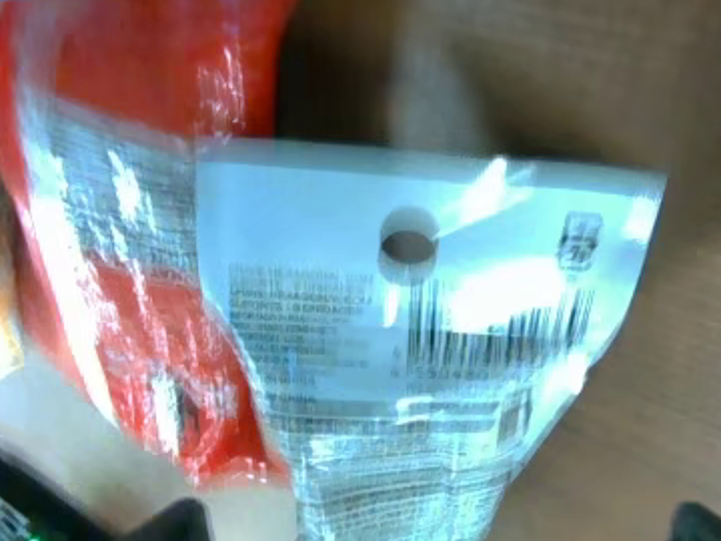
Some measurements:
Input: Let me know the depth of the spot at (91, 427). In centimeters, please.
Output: The spot at (91, 427) sits about 36.9cm away.
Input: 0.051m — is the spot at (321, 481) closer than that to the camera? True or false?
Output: false
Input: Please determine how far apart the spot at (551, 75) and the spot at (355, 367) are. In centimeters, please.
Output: I'd say 5.7cm.
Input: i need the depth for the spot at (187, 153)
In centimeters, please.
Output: Maybe 12.3cm.
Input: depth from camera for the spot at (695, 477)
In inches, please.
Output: I'd estimate 4.9in.
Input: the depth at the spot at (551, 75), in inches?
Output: 3.9in.
